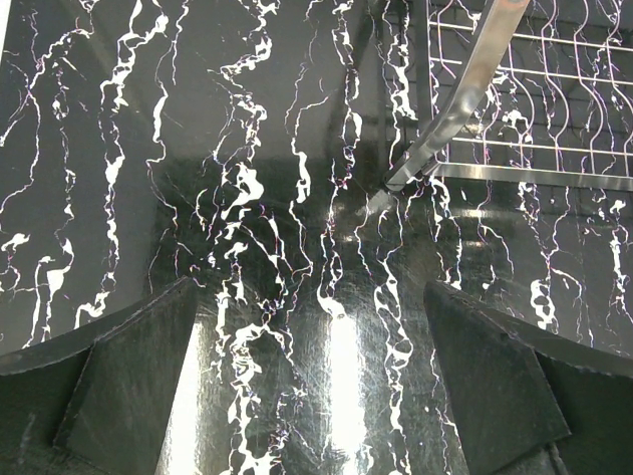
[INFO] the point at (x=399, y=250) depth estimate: 38.5 centimeters
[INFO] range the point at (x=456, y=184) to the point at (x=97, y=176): 35.3 centimeters
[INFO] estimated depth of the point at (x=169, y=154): 37.4 centimeters
